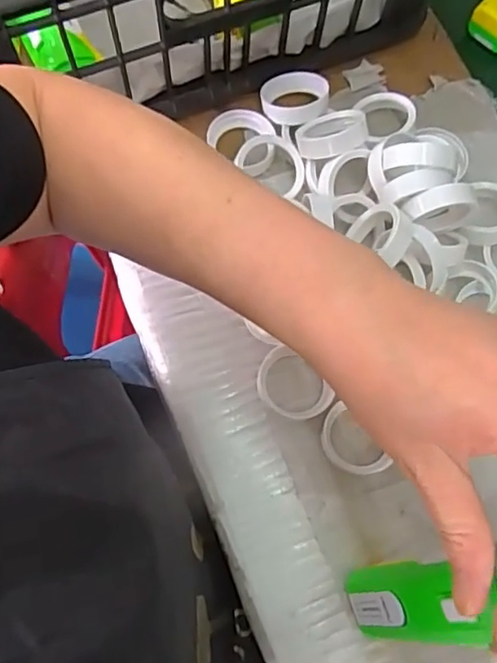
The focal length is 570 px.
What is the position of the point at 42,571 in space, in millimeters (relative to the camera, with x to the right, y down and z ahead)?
(-68, 80, 187)

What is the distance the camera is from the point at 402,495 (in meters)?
0.373

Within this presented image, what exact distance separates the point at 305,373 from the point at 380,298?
7.04 inches

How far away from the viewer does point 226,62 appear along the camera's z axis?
0.449m

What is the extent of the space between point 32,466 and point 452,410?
0.487 ft

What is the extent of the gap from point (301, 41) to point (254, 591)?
408 mm

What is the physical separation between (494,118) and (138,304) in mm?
319

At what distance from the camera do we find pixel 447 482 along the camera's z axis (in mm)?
212

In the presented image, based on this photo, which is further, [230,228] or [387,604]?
[387,604]

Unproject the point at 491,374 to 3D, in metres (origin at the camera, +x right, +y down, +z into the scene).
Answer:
(0.083, 0.015, 0.191)

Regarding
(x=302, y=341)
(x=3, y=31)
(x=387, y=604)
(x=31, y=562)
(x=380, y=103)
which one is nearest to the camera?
(x=31, y=562)

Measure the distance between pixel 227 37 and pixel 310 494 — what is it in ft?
1.082

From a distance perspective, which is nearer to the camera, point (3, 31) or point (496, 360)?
point (496, 360)

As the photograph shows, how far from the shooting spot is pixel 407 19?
0.478 metres

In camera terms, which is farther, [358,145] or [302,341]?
[358,145]

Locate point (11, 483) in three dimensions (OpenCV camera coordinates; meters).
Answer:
(-0.079, 0.052, 0.192)

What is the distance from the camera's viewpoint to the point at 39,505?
0.643 feet

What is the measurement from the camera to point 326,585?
35.4 centimetres

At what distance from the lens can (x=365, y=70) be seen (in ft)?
1.565

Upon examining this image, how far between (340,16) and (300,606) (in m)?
0.436

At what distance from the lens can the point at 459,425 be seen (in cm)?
19.6

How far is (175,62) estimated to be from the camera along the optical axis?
0.425 meters

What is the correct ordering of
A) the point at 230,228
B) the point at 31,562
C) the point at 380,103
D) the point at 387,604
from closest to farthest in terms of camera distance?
the point at 31,562, the point at 230,228, the point at 387,604, the point at 380,103
